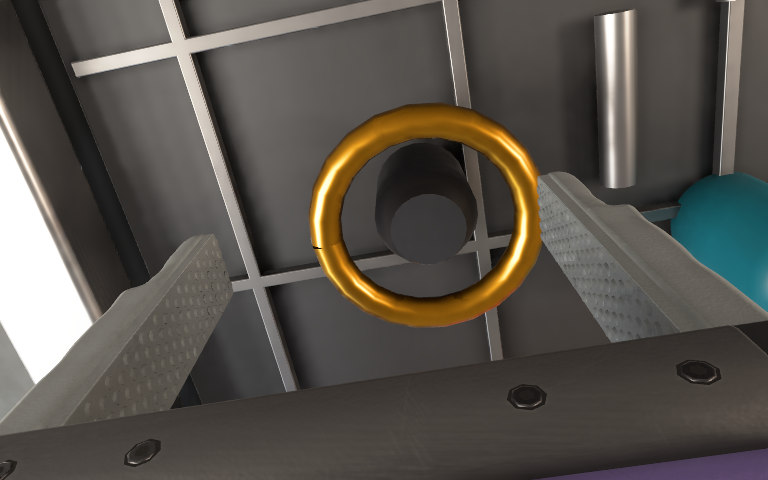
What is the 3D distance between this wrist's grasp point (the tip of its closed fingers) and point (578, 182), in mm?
67

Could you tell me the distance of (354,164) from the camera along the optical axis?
24.2 cm

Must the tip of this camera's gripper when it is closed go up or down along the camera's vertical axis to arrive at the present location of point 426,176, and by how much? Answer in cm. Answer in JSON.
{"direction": "up", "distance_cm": 2.9}

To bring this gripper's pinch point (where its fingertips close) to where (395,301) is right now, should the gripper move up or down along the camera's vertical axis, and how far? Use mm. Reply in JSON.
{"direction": "down", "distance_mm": 32}

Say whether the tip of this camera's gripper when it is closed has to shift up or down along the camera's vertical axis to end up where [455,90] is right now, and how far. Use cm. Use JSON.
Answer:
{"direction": "up", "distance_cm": 7.8}

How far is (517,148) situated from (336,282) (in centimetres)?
10.7

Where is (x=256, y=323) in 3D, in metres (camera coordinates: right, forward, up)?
(-0.084, 0.354, -0.055)

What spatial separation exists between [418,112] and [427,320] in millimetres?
105

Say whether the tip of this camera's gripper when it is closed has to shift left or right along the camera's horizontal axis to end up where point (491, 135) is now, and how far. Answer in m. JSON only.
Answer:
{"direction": "right", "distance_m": 0.049}

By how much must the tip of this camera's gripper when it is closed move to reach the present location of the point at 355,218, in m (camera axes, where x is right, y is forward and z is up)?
(-0.015, 0.138, 0.012)

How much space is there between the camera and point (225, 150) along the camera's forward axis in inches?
12.04

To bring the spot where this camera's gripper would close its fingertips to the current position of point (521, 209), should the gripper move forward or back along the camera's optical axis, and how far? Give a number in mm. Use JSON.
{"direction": "forward", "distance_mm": 65}

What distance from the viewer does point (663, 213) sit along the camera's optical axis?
1.020 feet

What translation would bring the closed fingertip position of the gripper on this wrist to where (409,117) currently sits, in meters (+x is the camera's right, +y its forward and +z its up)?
(0.013, 0.048, 0.052)

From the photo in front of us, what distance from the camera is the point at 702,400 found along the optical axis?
6.1cm

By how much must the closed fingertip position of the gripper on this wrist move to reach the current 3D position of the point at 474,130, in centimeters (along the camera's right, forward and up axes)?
(4.2, 4.9, 4.7)

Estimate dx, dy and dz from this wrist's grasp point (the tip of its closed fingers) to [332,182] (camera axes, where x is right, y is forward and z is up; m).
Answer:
(-0.022, 0.059, 0.025)

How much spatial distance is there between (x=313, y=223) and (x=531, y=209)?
10.2 centimetres

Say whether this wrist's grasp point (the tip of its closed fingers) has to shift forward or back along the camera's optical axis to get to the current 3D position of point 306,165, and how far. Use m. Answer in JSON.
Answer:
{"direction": "forward", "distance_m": 0.126}

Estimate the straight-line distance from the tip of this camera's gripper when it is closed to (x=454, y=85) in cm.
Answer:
13.3
